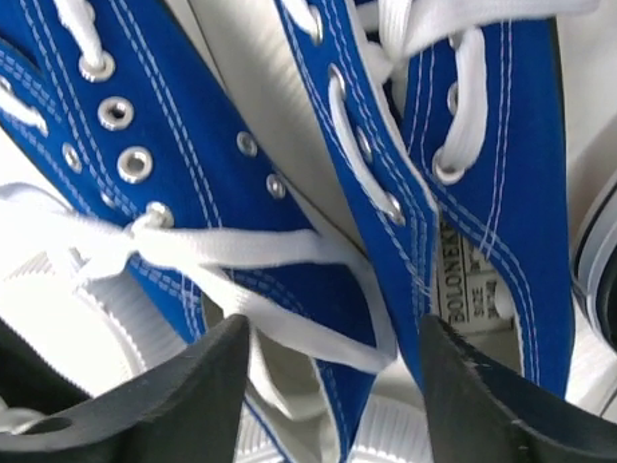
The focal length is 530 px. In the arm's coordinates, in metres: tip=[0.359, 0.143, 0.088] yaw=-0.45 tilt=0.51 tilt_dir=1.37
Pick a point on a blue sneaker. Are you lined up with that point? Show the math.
Blue sneaker: pixel (76, 47)
Spot straight below the gripper: (336, 314)
Error right in the picture ≈ -0.077 m
Error up in the picture ≈ 0.073 m
Picture right, in the arm's axes = (cos(yaw), sin(yaw)) = (cos(-0.45), sin(-0.45)) = (0.900, -0.435)
Picture up, in the arm's axes = (-sin(yaw), cos(yaw)) = (0.435, 0.900)
Move = error right × picture right + error up × picture up = -0.077 × (0.900, -0.435) + 0.073 × (0.435, 0.900) = (-0.038, 0.099) m
Target = tip + move = (0.359, 0.143) + (-0.038, 0.099) = (0.321, 0.242) m
Distance to move = √((-0.038)² + 0.099²) = 0.106 m
Lined up (within 0.02 m)? 0.106 ≥ 0.02, so no
